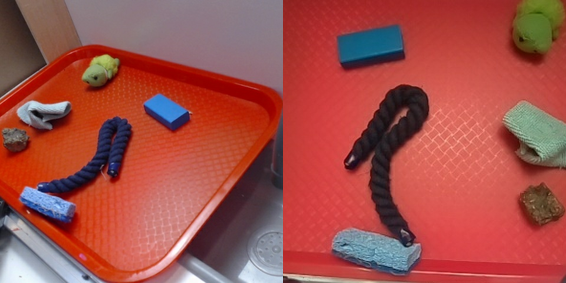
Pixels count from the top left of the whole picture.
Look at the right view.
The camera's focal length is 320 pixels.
1. Could you tell me the width of the blue sponge at <375, 250>?
~2.8 centimeters
2. Quick one: is the bright blue block at <371, 45> under 5 centimeters wide?
yep
3. I'd like the real length of the bright blue block at <371, 45>, please.
~6.1 centimeters
4. What is the true length of the blue sponge at <375, 250>, not its size in pixels?
~7.3 centimeters
